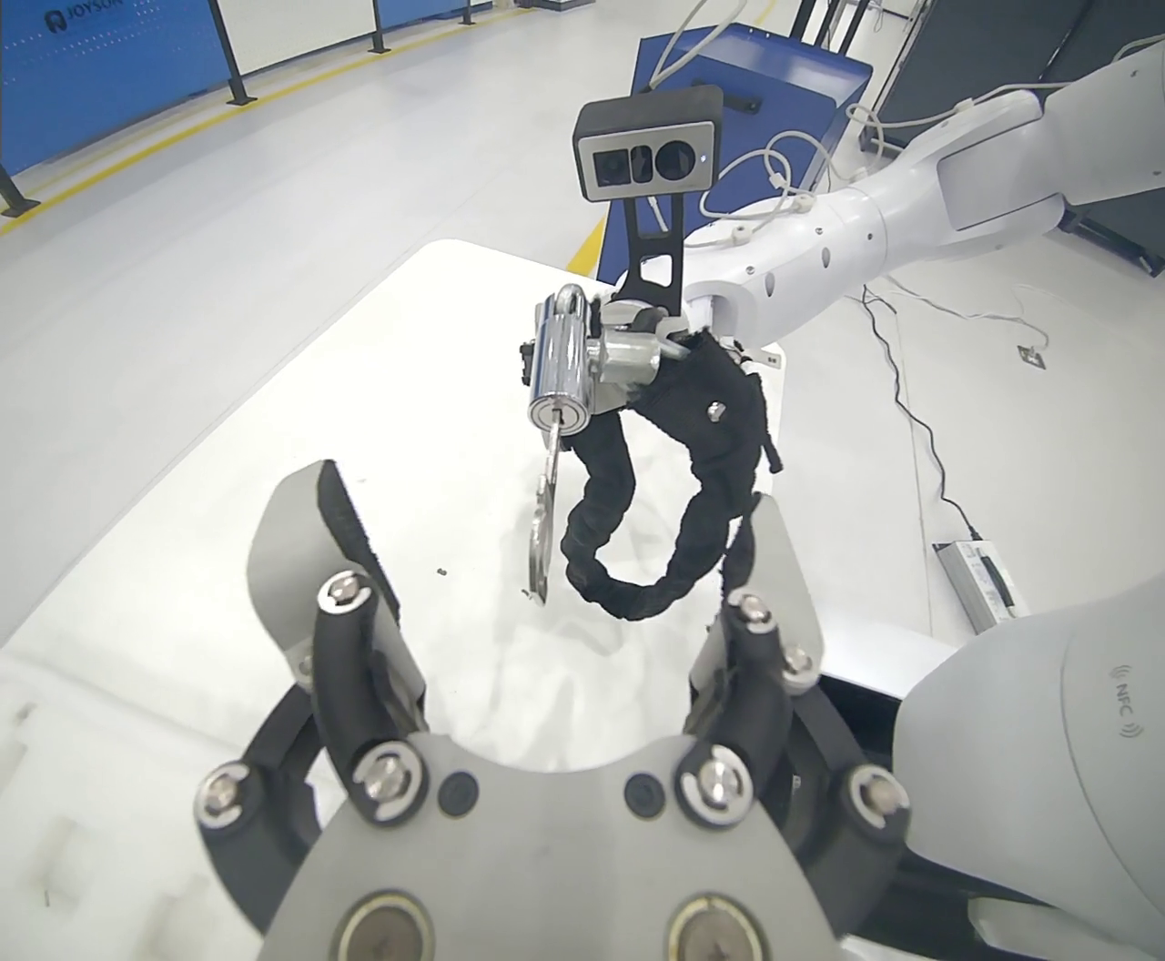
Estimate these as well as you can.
**What's the distance from my viewpoint to the silver cylinder at x=560, y=375?**
12.7 cm

**Quick one: is the silver cylinder at x=560, y=375 under 4 cm wide? (Y/N)**
Y

